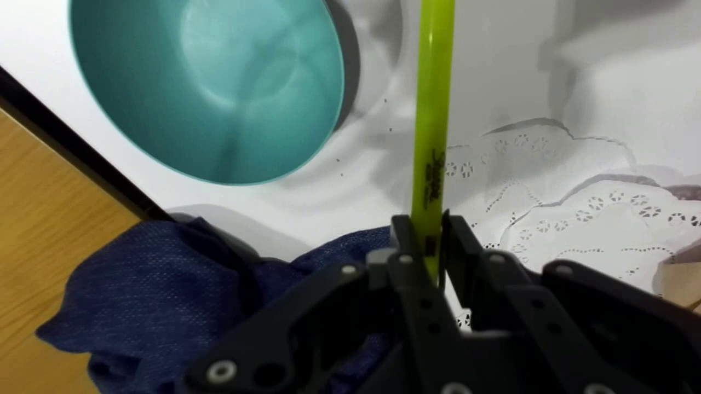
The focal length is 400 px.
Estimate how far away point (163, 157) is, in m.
0.285
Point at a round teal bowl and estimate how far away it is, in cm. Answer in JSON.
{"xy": [212, 73], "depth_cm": 31.6}
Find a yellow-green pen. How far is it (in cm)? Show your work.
Pixel: (427, 182)
Endpoints: (415, 139), (446, 141)
Apparent span = √((446 - 415)² + (141 - 139)²) = 31 px
True span ≈ 1.1 cm
Distance from the camera = focal length · true span / apparent span = 400 · 1.1 / 31 = 14.2 cm
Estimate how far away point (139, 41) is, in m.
0.277
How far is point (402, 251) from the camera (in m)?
0.132
